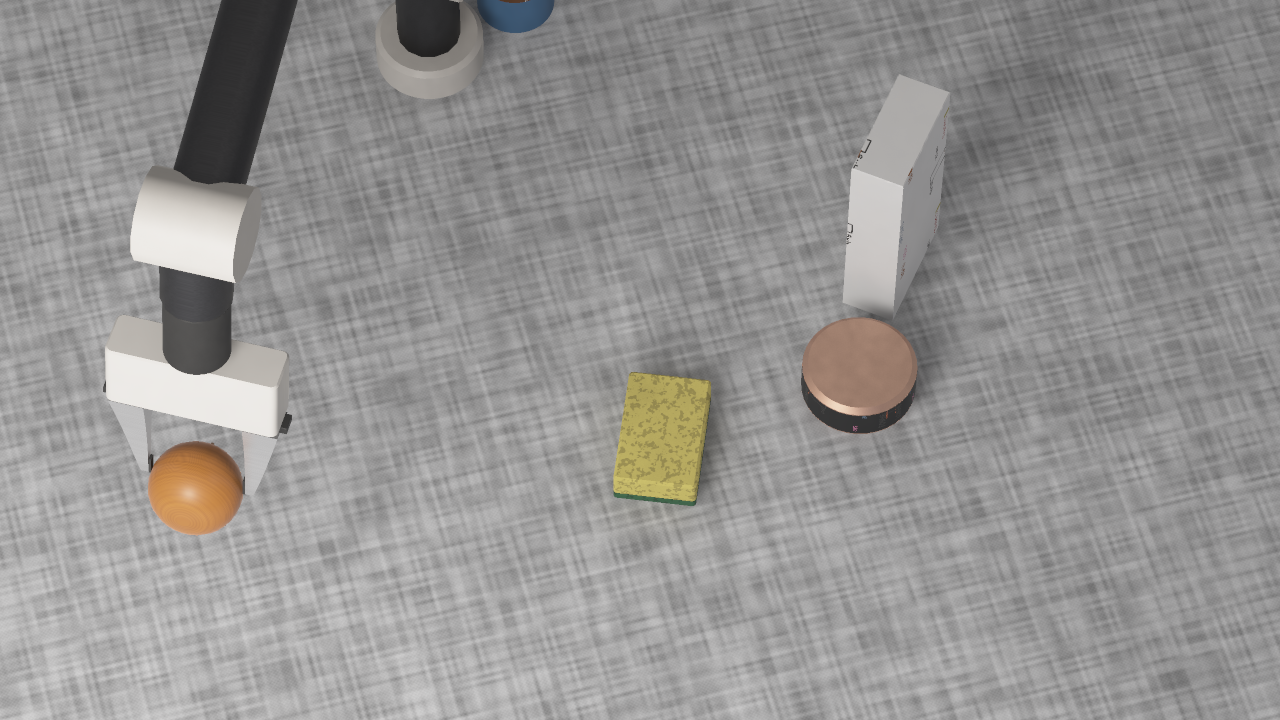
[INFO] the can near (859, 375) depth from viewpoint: 13.0 ft
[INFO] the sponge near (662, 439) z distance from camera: 13.0 ft
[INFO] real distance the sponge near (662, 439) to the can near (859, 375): 0.5 ft
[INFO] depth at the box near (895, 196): 12.8 ft
